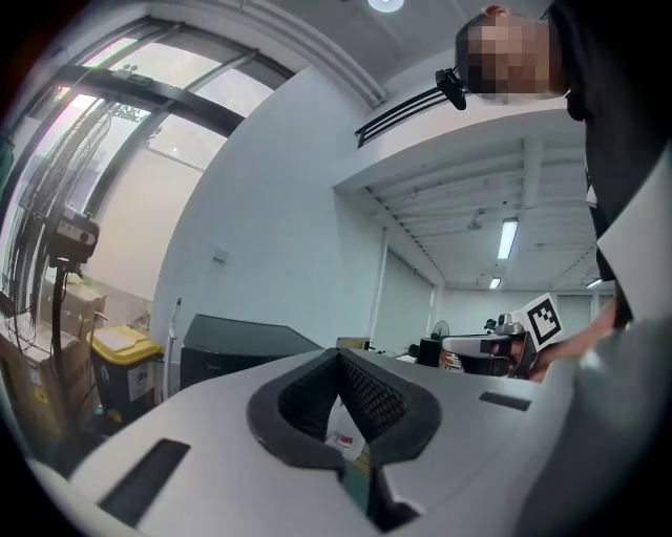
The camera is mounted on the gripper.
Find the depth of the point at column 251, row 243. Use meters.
It's about 1.175 m away.

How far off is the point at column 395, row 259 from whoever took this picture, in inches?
Roughly 125.2 in from the viewpoint.

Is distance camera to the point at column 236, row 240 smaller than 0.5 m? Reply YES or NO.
NO

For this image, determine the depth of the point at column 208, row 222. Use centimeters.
Maybe 95.1 cm.

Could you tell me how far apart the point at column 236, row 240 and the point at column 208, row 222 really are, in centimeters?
Best guess: 25.1 cm.

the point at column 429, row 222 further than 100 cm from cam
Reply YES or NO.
YES

